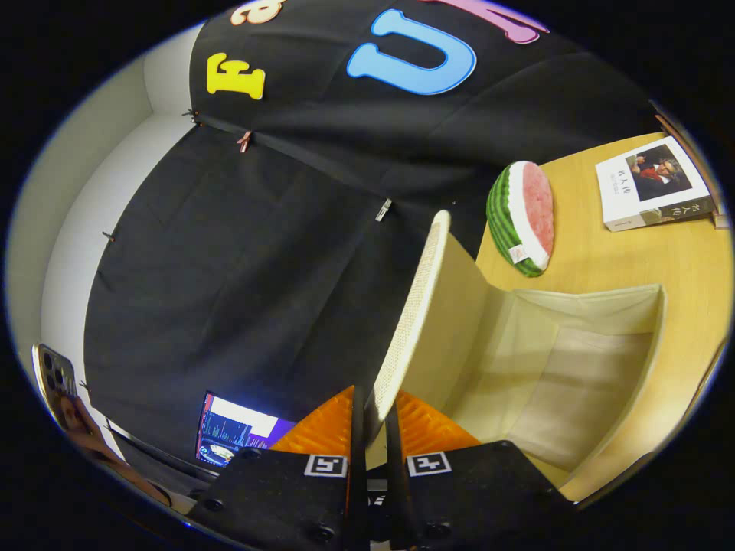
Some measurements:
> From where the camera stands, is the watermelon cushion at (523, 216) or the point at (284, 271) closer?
The watermelon cushion at (523, 216).
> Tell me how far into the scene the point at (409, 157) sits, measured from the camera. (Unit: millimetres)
783 mm.
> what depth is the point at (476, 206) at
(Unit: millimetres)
858 mm.
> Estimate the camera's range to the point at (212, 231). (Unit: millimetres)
874 mm.
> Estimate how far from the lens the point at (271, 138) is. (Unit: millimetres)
906 mm.
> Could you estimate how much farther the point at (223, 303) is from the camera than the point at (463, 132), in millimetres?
269 mm.
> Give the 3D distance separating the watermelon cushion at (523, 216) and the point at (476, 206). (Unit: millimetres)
504 mm.
